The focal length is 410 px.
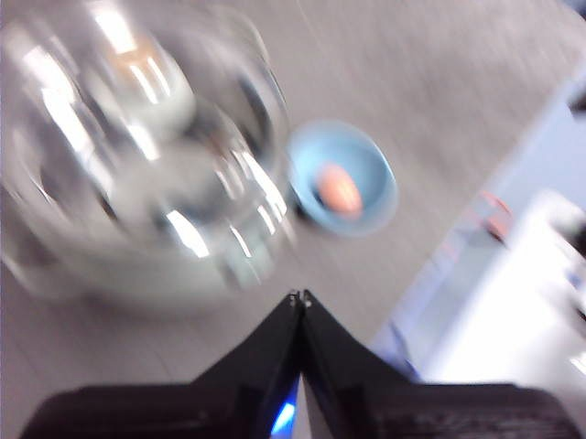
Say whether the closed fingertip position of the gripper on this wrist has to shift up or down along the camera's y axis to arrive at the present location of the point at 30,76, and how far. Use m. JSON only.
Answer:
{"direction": "up", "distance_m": 0.151}

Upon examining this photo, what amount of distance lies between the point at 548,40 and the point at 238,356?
0.839m

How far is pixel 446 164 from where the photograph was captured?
0.564 metres

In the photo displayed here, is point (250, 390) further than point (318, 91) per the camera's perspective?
No

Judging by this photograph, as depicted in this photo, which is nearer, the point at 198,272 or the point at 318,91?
the point at 198,272

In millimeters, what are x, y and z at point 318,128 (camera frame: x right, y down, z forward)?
(24, -120, 545)

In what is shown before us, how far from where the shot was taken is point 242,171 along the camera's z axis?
1.223ft

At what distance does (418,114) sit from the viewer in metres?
0.591

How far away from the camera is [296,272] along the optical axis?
1.504 feet

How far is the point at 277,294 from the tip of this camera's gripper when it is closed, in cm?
31.7

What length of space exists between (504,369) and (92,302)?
1.495 ft

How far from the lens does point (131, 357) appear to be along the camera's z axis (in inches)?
15.44

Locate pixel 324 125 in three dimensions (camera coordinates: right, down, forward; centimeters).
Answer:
(3.3, -12.5, 54.8)

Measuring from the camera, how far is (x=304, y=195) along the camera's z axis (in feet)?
1.582

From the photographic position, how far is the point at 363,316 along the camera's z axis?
45.0 cm

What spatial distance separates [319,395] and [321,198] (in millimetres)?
402

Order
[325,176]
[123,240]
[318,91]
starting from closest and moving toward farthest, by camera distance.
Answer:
[123,240], [325,176], [318,91]

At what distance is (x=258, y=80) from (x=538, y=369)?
1.482 ft

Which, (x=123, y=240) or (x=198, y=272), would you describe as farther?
(x=198, y=272)

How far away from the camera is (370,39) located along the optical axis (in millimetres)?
634

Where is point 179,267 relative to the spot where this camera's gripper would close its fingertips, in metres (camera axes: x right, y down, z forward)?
(-0.106, 0.015, 0.234)

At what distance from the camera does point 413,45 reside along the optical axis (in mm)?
647

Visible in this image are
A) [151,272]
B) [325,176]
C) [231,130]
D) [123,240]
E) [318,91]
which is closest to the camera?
[123,240]

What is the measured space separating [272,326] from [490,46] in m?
0.728

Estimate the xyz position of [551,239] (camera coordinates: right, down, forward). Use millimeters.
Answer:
(336, 26, 558)

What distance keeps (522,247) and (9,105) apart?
1.923 feet

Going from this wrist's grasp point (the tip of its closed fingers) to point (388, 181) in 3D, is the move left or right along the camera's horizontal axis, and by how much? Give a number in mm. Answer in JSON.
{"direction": "right", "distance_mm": 108}
